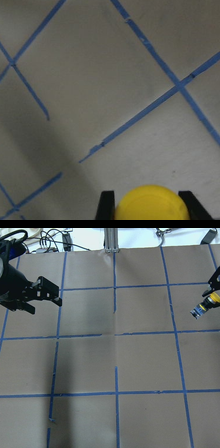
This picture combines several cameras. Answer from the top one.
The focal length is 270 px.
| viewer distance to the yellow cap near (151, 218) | 5.2 inches |
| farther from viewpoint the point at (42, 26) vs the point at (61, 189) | the point at (61, 189) |
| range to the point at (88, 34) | 18.4 inches |
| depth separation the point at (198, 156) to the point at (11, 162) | 8.1 inches |
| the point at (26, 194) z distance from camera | 25.1 inches |
